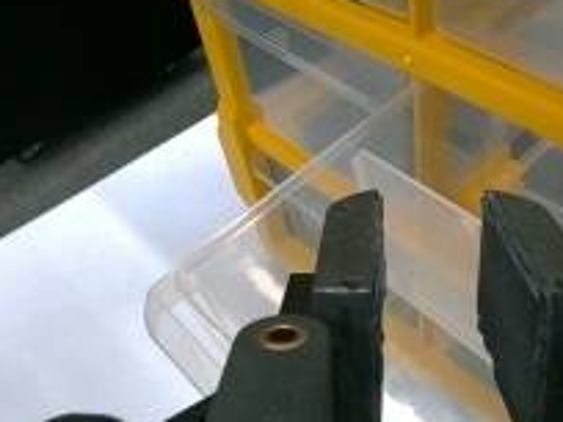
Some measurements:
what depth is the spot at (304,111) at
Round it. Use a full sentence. The spot at (304,111) appears at a camera distance of 27 centimetres.
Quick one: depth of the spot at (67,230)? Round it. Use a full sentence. The distance from the camera to the spot at (67,230) comes out to 47 centimetres.
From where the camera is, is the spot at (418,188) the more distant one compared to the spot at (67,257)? No.
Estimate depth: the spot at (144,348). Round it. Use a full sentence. The estimated depth of the spot at (144,348) from the camera is 38 centimetres.
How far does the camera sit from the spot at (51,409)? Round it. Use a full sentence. The image puts the spot at (51,409) at a depth of 37 centimetres.
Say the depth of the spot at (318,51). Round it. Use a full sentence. The spot at (318,51) has a depth from the camera of 22 centimetres.
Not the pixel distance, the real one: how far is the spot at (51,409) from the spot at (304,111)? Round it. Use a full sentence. The segment joining the spot at (51,409) and the spot at (304,111) has a length of 23 centimetres.
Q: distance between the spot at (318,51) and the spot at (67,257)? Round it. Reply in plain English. Straight-line distance, the spot at (318,51) to the spot at (67,257): 29 centimetres.
